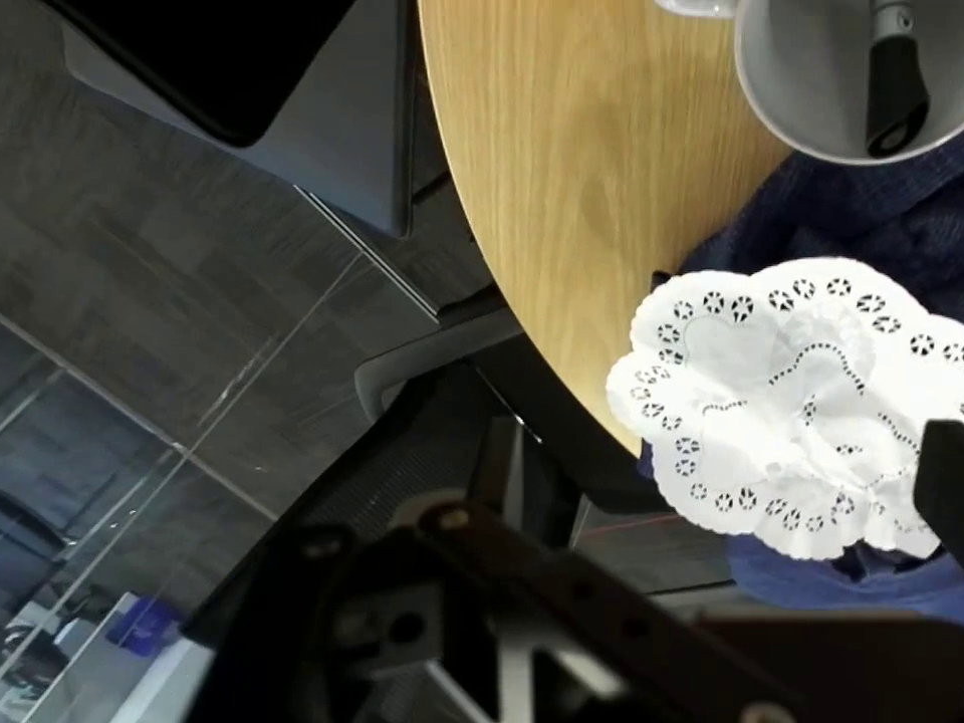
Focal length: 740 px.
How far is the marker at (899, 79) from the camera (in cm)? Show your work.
True size ≈ 1.9 cm
Edges: (867, 78), (923, 80)
Size in pixels = sqrt((923 - 867)^2 + (80 - 78)^2) = 56 px
Depth = focal length * true size / size in pixels = 740 * 1.9 / 56 = 25.1 cm
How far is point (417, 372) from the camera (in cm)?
91.5
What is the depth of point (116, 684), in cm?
398.9
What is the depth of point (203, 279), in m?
2.158
